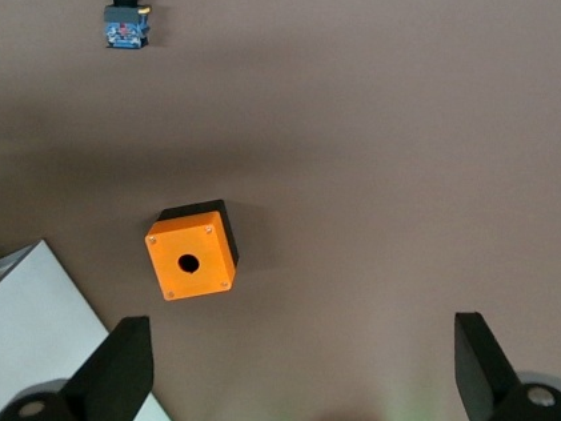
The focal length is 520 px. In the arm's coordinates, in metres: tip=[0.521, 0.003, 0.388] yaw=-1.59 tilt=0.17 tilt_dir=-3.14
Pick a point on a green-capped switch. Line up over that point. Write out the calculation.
Green-capped switch: pixel (123, 4)
Spot straight below the gripper: (321, 87)
Gap right in the image ≈ -0.189 m
Gap up in the image ≈ 0.088 m
Image right, in the arm's axes = (cos(yaw), sin(yaw)) = (cos(-1.59), sin(-1.59)) = (-0.019, -1.000)
Image up, in the arm's axes = (-sin(yaw), cos(yaw)) = (1.000, -0.019)
Move = gap right × image right + gap up × image up = -0.189 × (-0.019, -1.000) + 0.088 × (1.000, -0.019) = (0.092, 0.187) m
New position = tip + move = (0.521, 0.003) + (0.092, 0.187) = (0.613, 0.190) m
Length of the move = √(0.092² + 0.187²) = 0.208 m
Already lined up (within 0.02 m)? 0.208 ≥ 0.02, so no
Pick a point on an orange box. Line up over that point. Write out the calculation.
Orange box: pixel (191, 268)
Spot straight below the gripper: (321, 87)
Gap right in the image ≈ -0.140 m
Gap up in the image ≈ -0.180 m
Image right, in the arm's axes = (cos(yaw), sin(yaw)) = (cos(-1.59), sin(-1.59)) = (-0.019, -1.000)
Image up, in the arm's axes = (-sin(yaw), cos(yaw)) = (1.000, -0.019)
Move = gap right × image right + gap up × image up = -0.140 × (-0.019, -1.000) + (-0.180) × (1.000, -0.019) = (-0.177, 0.143) m
New position = tip + move = (0.521, 0.003) + (-0.177, 0.143) = (0.344, 0.146) m
Length of the move = √((-0.177)² + 0.143²) = 0.228 m
Already lined up (within 0.02 m)? 0.228 ≥ 0.02, so no
